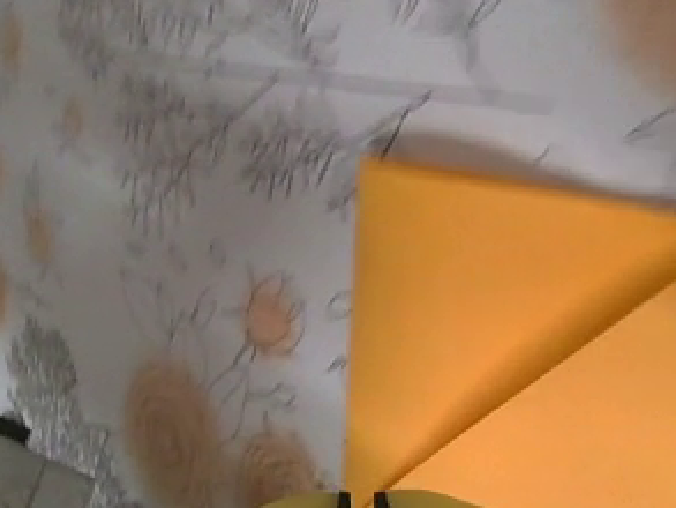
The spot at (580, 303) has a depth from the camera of 0.14 m.
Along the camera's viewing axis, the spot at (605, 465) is 0.14 m out.
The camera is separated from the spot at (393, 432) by 0.17 m.
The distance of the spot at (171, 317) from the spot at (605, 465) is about 0.12 m.
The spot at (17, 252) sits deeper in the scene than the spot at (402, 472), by 0.11 m.
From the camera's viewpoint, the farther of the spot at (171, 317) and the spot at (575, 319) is the spot at (171, 317).
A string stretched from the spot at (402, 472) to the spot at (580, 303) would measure 0.05 m.
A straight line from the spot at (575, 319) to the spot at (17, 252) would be 0.19 m long.
